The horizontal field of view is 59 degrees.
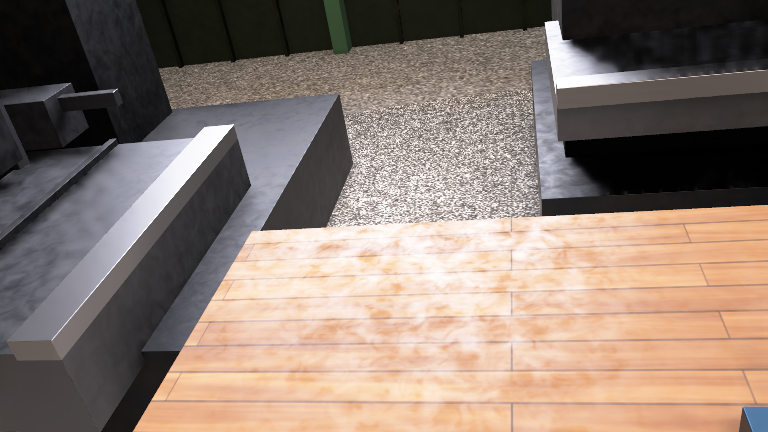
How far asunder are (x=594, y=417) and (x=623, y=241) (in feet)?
1.331

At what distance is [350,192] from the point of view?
335.5 centimetres

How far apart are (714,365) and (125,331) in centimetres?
144.5

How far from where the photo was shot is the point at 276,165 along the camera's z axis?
9.165 feet

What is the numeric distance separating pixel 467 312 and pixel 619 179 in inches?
58.58

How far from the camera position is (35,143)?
2.737 meters

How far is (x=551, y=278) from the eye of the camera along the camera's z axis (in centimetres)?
111.5

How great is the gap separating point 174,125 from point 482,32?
2.807 m

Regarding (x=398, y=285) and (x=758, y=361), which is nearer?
(x=758, y=361)

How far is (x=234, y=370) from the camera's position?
1041mm

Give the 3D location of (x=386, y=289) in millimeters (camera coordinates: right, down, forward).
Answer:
(4, 125, 1160)

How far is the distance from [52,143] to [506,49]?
3.211 m

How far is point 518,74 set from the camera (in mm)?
4406

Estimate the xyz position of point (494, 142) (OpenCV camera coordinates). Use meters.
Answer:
(0.582, -0.387, 3.589)

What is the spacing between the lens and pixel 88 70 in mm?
2935

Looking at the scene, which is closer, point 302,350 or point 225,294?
point 302,350

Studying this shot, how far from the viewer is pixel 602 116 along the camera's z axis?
1.888 meters

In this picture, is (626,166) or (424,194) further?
(424,194)

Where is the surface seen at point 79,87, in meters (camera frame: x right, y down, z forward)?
(-1.334, -0.563, 2.985)

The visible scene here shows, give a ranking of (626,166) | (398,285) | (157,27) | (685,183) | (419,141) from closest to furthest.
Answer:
(398,285) → (685,183) → (626,166) → (419,141) → (157,27)

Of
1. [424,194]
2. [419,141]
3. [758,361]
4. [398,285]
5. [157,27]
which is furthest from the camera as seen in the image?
[157,27]

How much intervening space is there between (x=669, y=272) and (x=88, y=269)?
1410 mm

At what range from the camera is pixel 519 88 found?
13.756 feet
